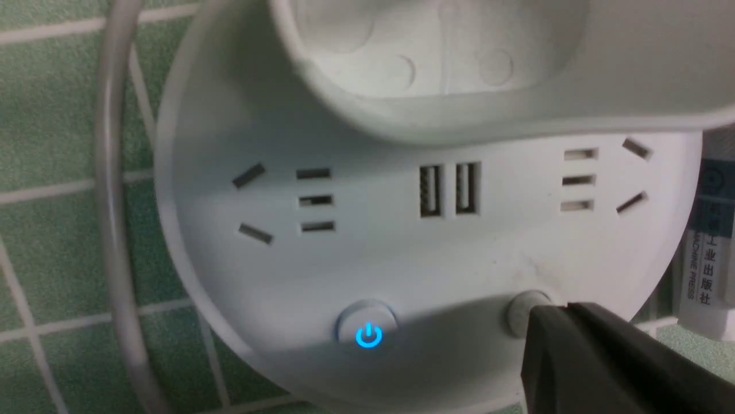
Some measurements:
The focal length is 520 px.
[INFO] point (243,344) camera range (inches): 5
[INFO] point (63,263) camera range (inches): 6
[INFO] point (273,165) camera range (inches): 5
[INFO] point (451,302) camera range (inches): 5
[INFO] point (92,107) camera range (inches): 5
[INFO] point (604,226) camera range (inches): 5
